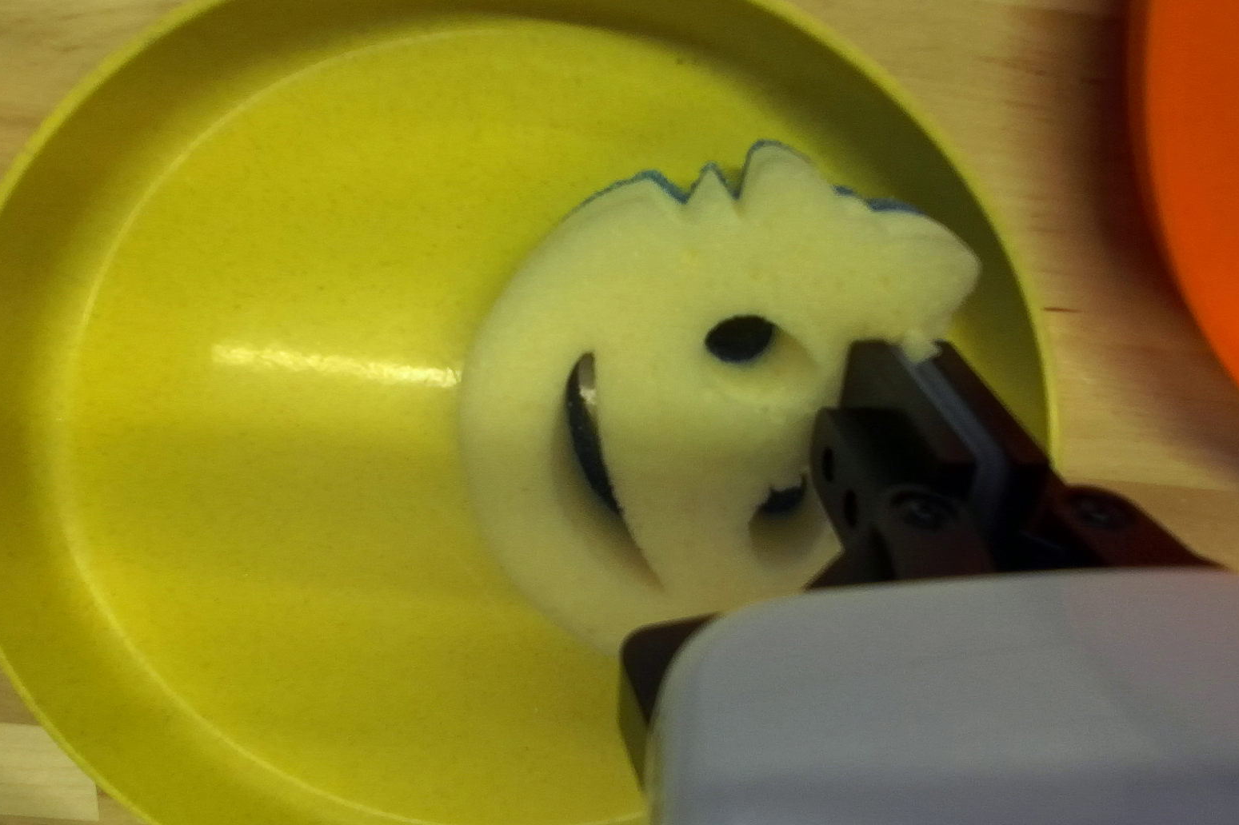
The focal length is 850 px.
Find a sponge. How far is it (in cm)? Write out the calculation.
Location: (640, 315)
Edges: (560, 621), (805, 158)
Apparent size = √((805 - 560)² + (621 - 158)²) = 524 px
Actual size ≈ 10.4 cm
Depth = focal length · actual size / apparent size = 850 · 10.4 / 524 = 16.9 cm
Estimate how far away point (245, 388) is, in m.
0.20
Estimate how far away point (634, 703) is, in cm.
9.5
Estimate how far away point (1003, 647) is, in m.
0.07
